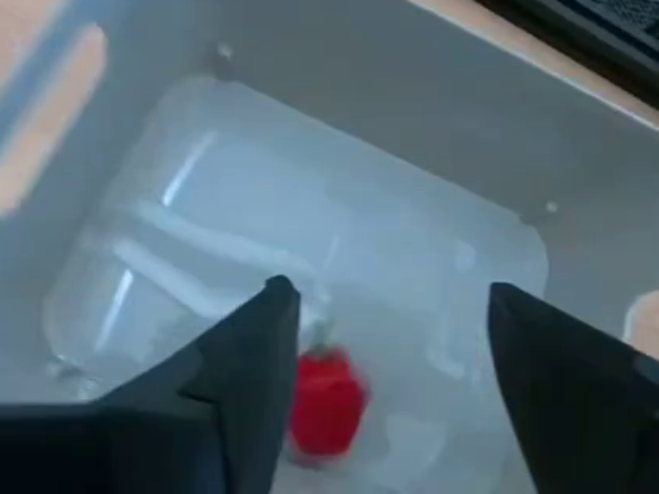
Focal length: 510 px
Does the red pepper lie closer than 4 cm to the tips of the claw?
nope
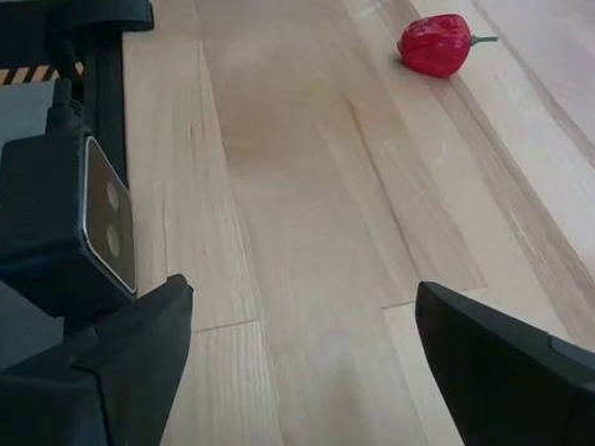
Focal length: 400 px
Does the small red pepper seen at (436, 42) lie closer than 8.4 cm to the tips of the claw?
nope
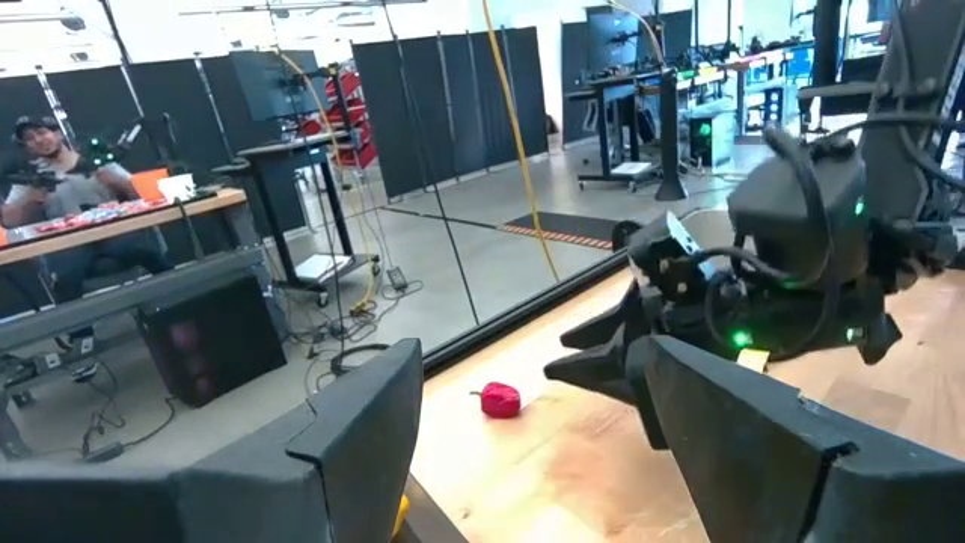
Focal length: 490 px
Does the small red pepper lie closer than 20 cm to the tips of the claw?
nope
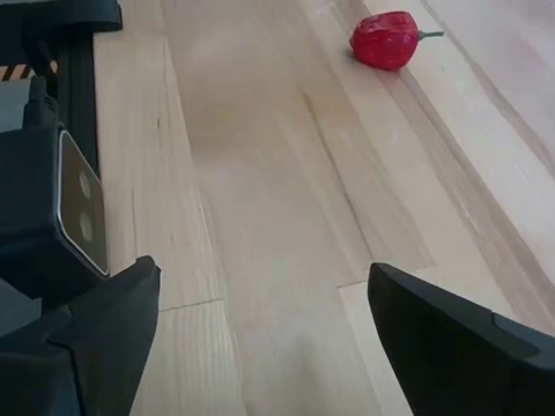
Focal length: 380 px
Does the small red pepper seen at (387, 35) lie closer than 10 cm to the tips of the claw?
nope
